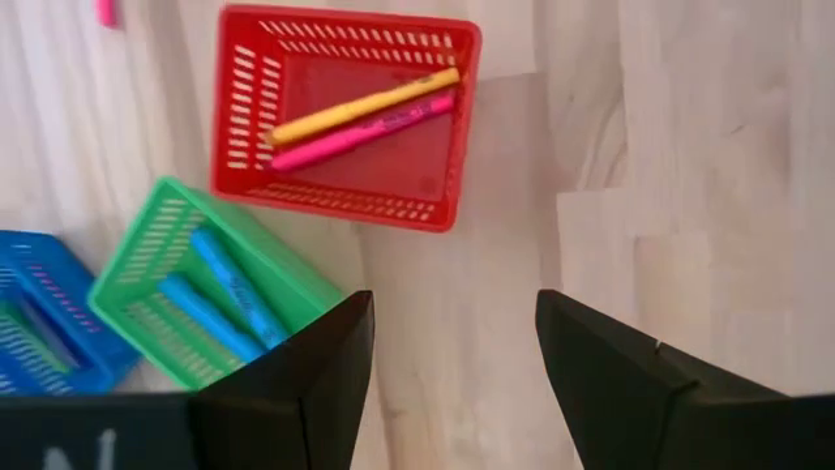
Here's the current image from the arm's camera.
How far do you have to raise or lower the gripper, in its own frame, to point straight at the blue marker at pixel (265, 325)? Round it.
Move the gripper 4 in down.
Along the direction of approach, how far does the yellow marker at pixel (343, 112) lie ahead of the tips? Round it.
8 in from the fingertips.
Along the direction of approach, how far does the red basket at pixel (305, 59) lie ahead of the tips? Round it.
9 in from the fingertips.
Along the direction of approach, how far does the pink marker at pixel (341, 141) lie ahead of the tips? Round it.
7 in from the fingertips.
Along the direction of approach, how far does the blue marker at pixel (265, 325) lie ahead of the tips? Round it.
7 in from the fingertips.
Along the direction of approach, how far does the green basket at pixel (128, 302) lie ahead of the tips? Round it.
7 in from the fingertips.
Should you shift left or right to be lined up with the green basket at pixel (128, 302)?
Left, I think.
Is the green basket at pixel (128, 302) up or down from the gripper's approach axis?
It's down.
